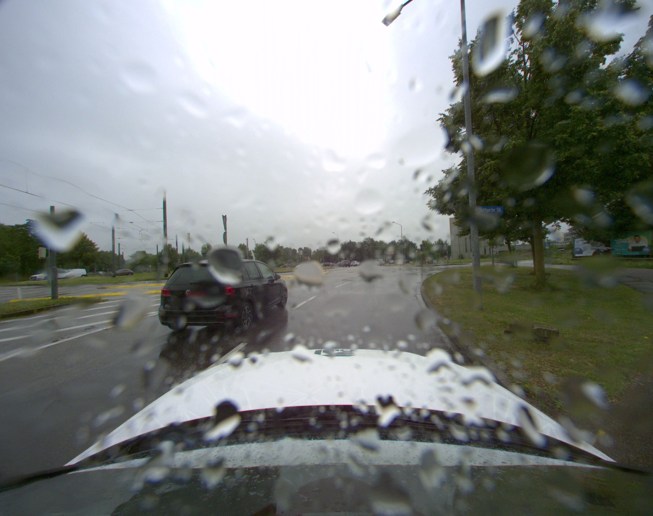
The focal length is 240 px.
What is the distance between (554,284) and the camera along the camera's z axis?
11.6m

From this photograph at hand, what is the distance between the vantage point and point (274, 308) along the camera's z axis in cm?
744

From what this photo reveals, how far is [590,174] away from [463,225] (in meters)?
7.99

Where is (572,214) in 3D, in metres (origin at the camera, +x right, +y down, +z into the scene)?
(14.51, -2.48, 14.70)

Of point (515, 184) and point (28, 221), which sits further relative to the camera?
point (28, 221)

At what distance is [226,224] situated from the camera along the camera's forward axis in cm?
1192

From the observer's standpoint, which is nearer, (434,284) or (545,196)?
(545,196)

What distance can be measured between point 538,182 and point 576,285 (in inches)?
227

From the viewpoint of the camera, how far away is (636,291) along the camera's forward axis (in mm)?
8206

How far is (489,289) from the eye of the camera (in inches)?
412

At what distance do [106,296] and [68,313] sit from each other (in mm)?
4934

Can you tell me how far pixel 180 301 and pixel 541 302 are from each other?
31.7 feet

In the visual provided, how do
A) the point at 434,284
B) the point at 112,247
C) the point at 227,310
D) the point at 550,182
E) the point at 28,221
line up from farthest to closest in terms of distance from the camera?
1. the point at 28,221
2. the point at 112,247
3. the point at 434,284
4. the point at 550,182
5. the point at 227,310

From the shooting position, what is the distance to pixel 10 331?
223 inches

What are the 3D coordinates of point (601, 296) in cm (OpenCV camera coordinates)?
(873, 128, 790)

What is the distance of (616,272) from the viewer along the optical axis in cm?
1552

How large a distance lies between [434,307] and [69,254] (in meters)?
79.4

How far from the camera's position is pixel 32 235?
56.6 metres

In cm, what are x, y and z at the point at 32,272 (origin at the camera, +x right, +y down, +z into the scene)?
(-7673, 403, 6280)

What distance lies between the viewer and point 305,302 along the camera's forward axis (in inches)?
343

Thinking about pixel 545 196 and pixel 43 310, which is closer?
pixel 43 310

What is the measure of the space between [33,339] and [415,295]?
10.6m

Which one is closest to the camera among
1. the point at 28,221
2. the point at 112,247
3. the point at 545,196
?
the point at 545,196
